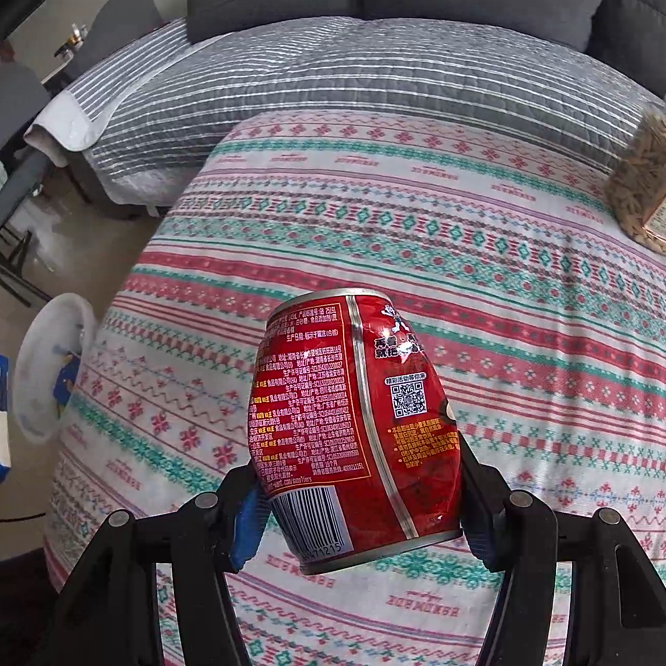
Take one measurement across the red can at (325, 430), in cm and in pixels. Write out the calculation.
True span ≈ 6.0 cm
Edge pixels: (250, 451), (446, 398)
Span in the image = √((446 - 250)² + (451 - 398)²) = 203 px
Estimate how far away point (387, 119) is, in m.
0.264
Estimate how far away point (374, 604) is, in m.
0.134
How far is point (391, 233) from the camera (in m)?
0.219
